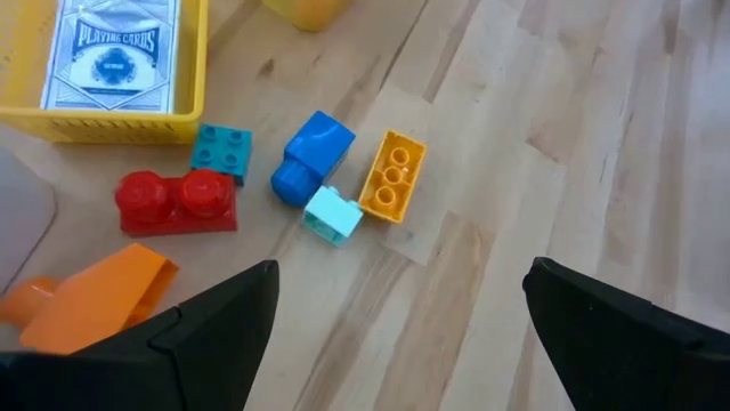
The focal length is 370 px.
[request] If you guide a person facing the camera toward the red brick located at <177, 202> by clock directions, with 12 straight ahead, is it closer to 3 o'clock or 9 o'clock?
A. 3 o'clock B. 9 o'clock
[reply] A
[request] If image x increased to the left instead, would the x of the blue brick located at <310, 154> minus the x of the red brick located at <177, 202> be positive or negative?
A. negative B. positive
[reply] A
